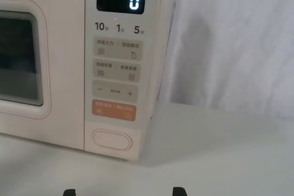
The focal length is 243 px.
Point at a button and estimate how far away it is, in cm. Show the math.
Position in the image: (112, 140)
Edge pixels: (91, 135), (131, 143)
Apparent size = √((131 − 91)² + (143 − 135)²) = 41 px
Real size ≈ 5.7 cm
Depth = focal length × real size / apparent size = 243 × 5.7 / 41 = 33.8 cm
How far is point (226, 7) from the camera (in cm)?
53.3
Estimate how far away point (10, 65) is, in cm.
33.3
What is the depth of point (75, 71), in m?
0.305
